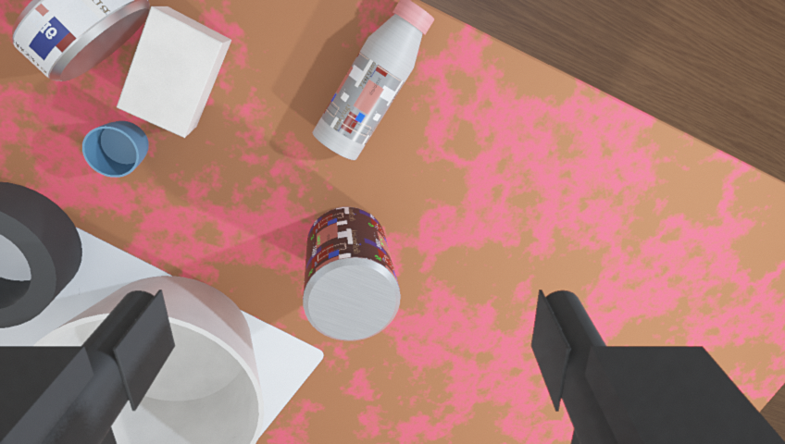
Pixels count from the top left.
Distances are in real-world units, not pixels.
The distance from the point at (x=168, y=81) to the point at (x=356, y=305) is 214 mm.
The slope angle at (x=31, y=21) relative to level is 12 degrees.
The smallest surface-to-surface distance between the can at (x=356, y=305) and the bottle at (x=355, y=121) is 51 mm.
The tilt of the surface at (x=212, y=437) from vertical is 13 degrees.
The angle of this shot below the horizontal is 66 degrees.
